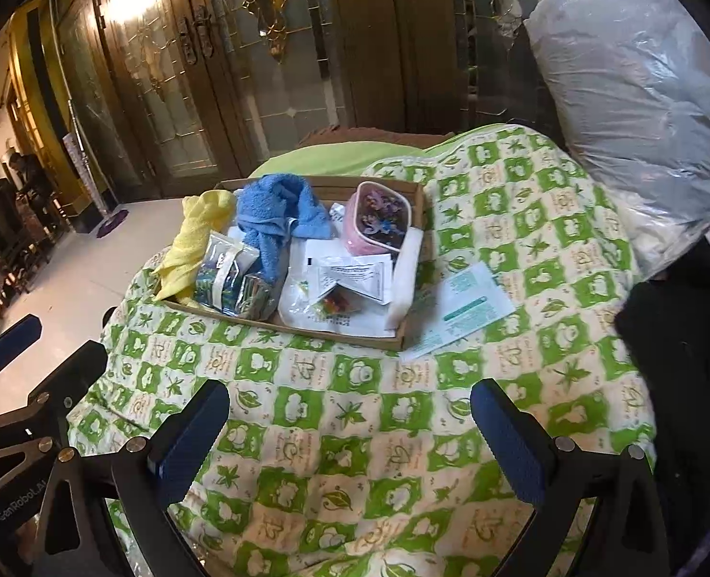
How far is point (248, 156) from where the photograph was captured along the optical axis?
4.445 ft

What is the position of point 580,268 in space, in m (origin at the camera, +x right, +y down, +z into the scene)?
(0.249, -0.024, 0.258)

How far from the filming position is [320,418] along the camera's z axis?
0.292 metres

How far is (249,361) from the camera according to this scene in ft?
1.113

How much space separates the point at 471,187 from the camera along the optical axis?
1.256 feet

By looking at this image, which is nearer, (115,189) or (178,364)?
(178,364)

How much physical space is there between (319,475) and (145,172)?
92.75 inches

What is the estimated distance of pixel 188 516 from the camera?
0.216 metres

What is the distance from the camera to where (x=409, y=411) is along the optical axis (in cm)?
28.1

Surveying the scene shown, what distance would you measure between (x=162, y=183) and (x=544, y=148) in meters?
2.252

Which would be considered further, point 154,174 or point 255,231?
point 154,174

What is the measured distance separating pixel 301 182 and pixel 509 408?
385mm

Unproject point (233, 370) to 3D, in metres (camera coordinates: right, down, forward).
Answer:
(-0.149, 0.101, 0.334)

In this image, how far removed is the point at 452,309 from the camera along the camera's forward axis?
13.10 inches

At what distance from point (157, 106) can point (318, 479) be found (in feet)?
6.423

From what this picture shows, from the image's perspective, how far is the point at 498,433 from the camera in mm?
84

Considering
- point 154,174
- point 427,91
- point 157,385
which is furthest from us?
point 154,174

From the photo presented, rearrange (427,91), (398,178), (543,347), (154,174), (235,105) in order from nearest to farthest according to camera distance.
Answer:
(543,347), (398,178), (427,91), (235,105), (154,174)

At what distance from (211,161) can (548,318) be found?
176.2 centimetres

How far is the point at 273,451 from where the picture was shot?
27.3 cm

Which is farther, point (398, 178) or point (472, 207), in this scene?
point (398, 178)

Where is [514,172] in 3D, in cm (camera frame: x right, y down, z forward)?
(22.6, -16.6, 35.4)

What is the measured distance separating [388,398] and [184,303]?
1.016ft
